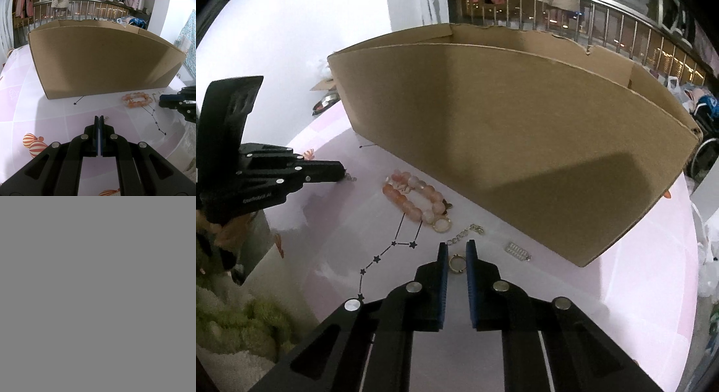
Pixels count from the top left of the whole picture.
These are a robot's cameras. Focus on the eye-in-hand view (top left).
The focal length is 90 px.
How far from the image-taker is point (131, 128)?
133mm

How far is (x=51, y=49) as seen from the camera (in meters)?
0.083

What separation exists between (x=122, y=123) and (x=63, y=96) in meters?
0.107

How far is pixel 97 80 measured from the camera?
140 mm

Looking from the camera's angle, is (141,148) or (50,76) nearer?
(141,148)

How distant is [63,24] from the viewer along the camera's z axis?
0.204m

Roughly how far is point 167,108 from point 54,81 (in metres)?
0.230

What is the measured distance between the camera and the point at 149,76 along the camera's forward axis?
0.159m

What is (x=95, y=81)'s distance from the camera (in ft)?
0.461

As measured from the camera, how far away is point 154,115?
6.04 inches

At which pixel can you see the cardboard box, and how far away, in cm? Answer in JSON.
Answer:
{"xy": [101, 60], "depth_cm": 11.1}

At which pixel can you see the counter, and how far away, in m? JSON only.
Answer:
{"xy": [50, 108], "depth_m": 0.136}

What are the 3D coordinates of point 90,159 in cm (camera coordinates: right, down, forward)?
(-1.0, 7.8, 9.9)

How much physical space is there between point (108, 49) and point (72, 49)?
0.041 metres

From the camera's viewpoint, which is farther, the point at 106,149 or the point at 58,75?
the point at 58,75

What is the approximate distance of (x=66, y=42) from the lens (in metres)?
0.081

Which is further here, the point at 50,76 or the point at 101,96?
the point at 101,96

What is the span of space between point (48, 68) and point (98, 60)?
65mm

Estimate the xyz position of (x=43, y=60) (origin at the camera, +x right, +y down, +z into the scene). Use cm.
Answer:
(-6.5, -4.5, 8.9)
